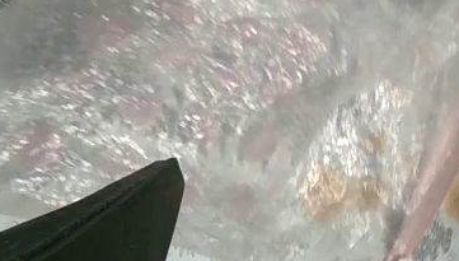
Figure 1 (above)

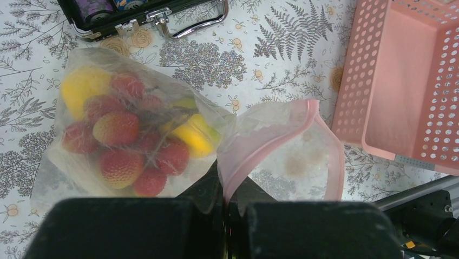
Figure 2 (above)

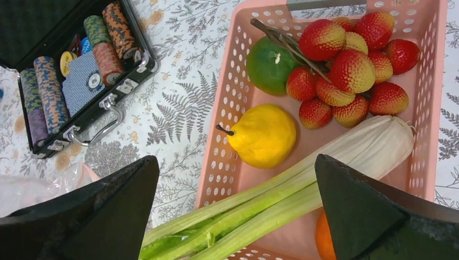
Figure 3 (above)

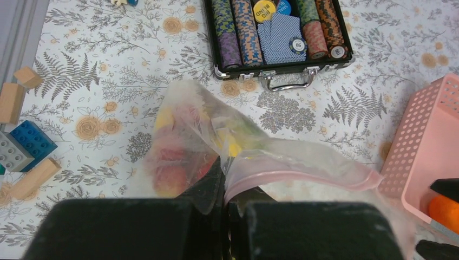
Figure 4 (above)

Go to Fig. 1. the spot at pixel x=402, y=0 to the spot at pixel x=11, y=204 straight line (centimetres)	28.9
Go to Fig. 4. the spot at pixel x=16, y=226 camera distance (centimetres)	38.2
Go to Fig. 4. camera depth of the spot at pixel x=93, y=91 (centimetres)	43.9
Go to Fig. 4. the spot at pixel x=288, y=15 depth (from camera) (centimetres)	51.3
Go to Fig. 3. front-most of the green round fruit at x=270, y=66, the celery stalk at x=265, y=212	celery stalk
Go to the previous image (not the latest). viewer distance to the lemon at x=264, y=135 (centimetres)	29.7
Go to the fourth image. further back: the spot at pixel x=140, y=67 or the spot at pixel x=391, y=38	spot at pixel x=391, y=38
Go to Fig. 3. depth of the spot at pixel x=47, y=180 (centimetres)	54.0
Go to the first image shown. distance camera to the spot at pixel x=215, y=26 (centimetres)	34.5
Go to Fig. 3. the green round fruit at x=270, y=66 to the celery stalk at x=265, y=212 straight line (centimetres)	16.1
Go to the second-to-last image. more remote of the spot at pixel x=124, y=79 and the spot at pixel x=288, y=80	spot at pixel x=124, y=79
